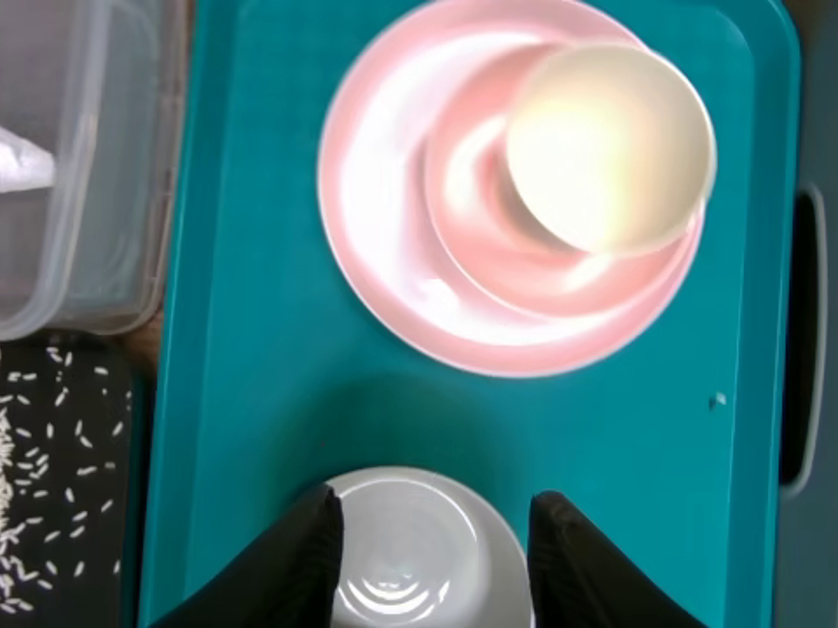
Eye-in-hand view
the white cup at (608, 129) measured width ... 7.5 cm
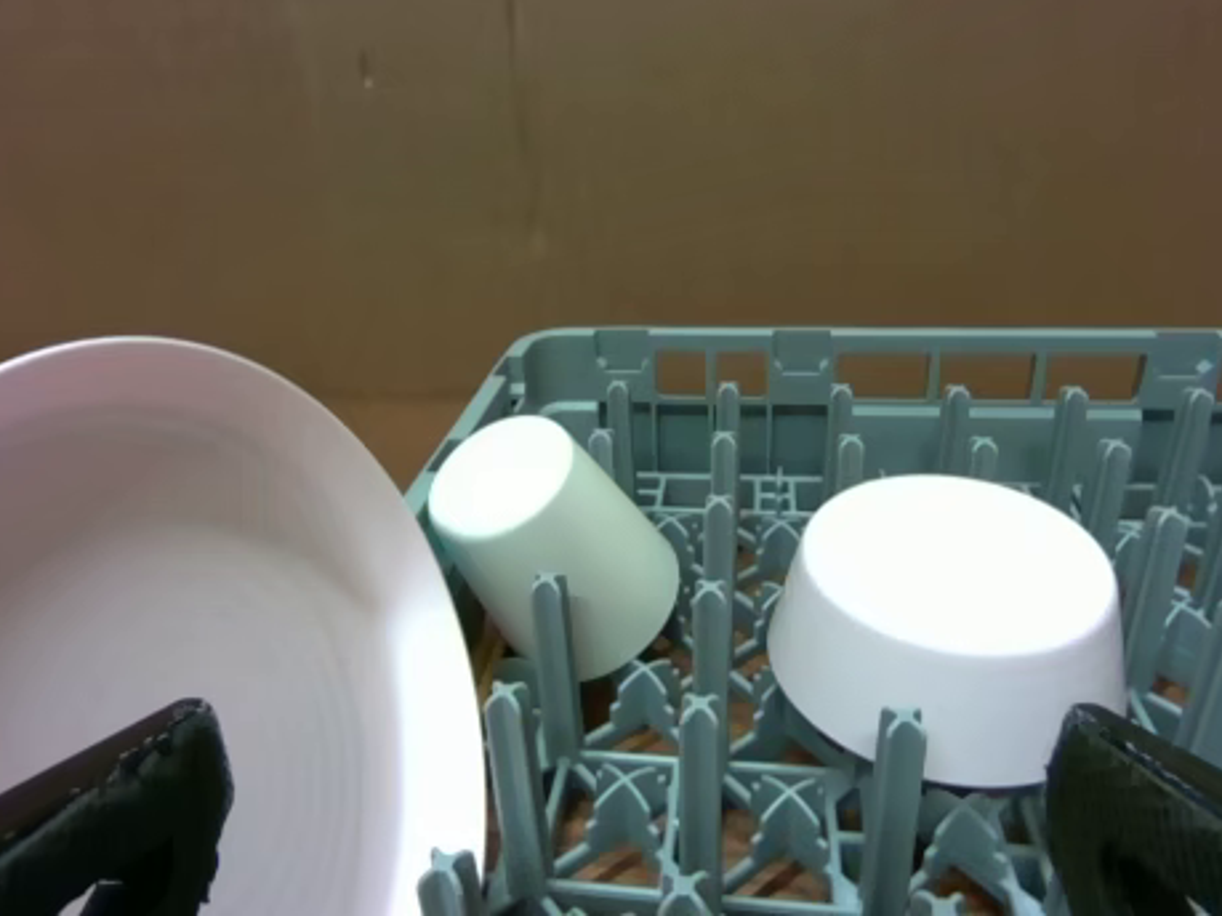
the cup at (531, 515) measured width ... 6.2 cm
